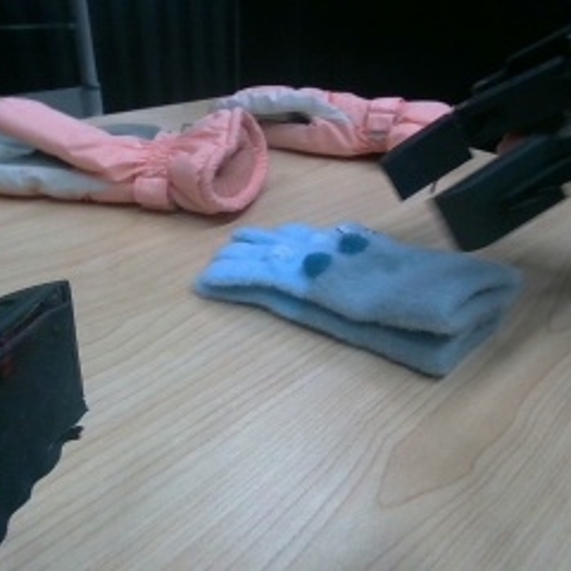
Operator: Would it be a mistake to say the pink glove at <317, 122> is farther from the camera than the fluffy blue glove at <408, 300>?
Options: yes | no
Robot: no
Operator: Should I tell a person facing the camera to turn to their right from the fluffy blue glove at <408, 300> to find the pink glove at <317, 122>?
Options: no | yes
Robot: yes
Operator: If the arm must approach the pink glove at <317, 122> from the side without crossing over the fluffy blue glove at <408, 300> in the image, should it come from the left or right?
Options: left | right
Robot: left
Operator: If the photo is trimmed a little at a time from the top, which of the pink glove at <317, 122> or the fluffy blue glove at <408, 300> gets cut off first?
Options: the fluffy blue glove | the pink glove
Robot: the pink glove
